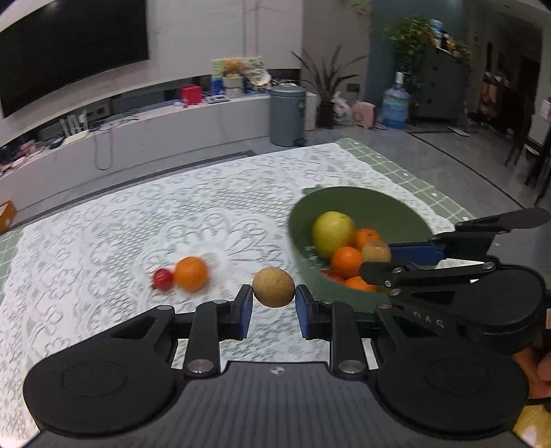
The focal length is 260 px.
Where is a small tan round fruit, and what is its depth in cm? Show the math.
Position in the image: (272, 283)
Edges: (273, 267), (273, 307)
Span in the image = 307 − 267 = 40 px
True span ≈ 2.5 cm
Depth = focal length × true span / span in the image = 260 × 2.5 / 40 = 16.2 cm
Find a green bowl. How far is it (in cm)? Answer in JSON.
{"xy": [372, 209], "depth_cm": 38.0}
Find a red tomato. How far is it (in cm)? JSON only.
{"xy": [163, 276], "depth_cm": 31.8}
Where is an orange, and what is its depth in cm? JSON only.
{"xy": [190, 276], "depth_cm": 31.0}
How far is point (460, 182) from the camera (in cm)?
149.4
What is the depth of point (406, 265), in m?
0.153
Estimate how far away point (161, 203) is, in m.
0.485
